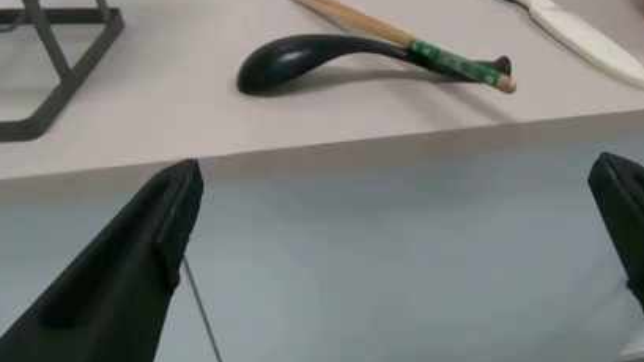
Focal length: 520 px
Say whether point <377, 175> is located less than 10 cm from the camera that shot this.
No
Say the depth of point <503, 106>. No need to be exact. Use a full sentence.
The camera is separated from point <503, 106> by 29 cm.
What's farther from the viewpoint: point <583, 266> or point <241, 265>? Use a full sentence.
Of point <583, 266> and point <241, 265>, the one with the larger depth is point <583, 266>.
